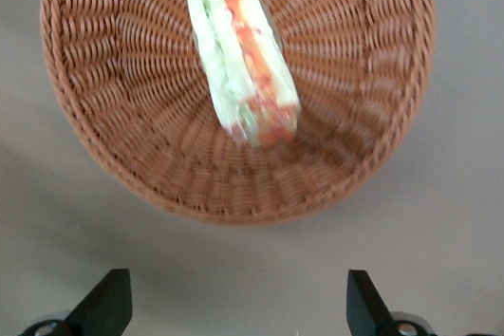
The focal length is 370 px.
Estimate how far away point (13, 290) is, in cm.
43.1
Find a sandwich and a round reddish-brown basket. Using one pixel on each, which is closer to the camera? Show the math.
Sandwich: at (243, 57), depth ~ 22.2 cm
Round reddish-brown basket: at (152, 172), depth ~ 32.4 cm
Compare the depths: 22.2 < 32.4
Closer to the camera: sandwich
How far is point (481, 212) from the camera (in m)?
0.358
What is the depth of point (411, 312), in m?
0.402
